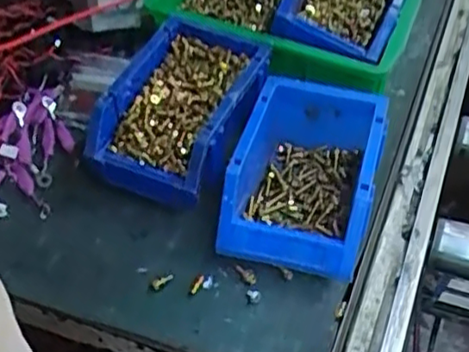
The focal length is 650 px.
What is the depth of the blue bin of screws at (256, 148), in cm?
52.5
